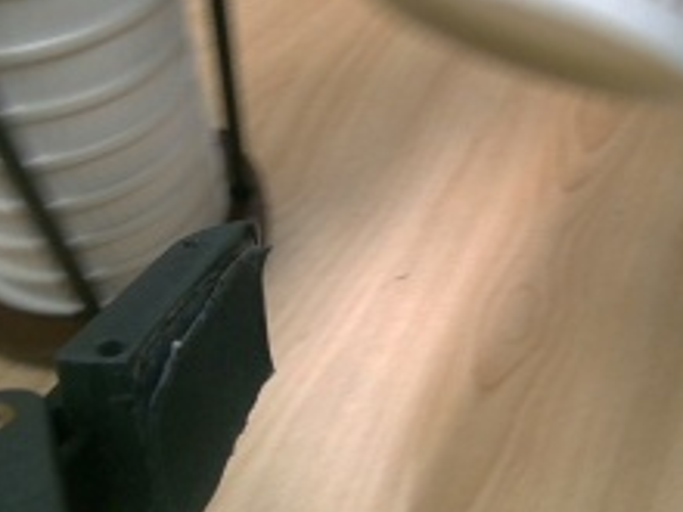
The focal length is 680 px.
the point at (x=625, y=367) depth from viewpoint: 213 millimetres
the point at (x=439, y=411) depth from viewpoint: 205 millimetres
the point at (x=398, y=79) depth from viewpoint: 305 millimetres
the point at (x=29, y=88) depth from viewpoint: 150 millimetres
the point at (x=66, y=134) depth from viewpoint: 162 millimetres
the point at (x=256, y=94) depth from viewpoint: 296 millimetres
